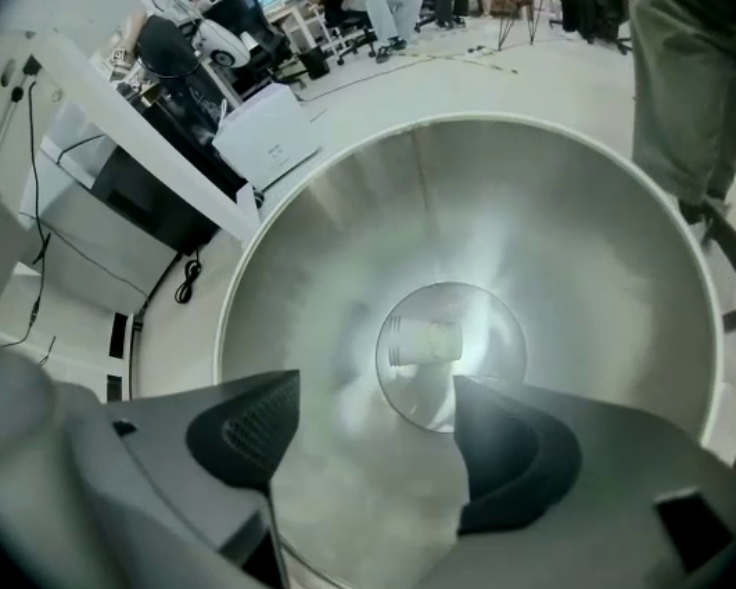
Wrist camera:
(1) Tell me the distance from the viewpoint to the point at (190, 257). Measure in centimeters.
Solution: 74.2 cm
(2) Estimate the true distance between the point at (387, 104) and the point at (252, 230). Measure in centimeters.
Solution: 76.2 cm
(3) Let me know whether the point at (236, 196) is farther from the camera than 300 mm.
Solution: Yep
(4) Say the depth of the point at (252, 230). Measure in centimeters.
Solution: 49.5 cm
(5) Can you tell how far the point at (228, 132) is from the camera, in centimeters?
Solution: 47.4 cm
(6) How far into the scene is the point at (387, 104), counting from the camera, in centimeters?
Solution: 67.5 cm
